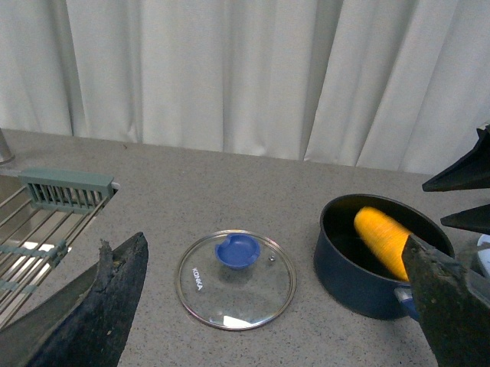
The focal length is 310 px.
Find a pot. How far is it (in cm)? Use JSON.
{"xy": [351, 273], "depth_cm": 36.9}
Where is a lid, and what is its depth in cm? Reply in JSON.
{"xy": [230, 296], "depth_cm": 40.8}
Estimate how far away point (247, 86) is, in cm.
66.1
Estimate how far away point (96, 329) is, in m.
0.07
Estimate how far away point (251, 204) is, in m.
0.58
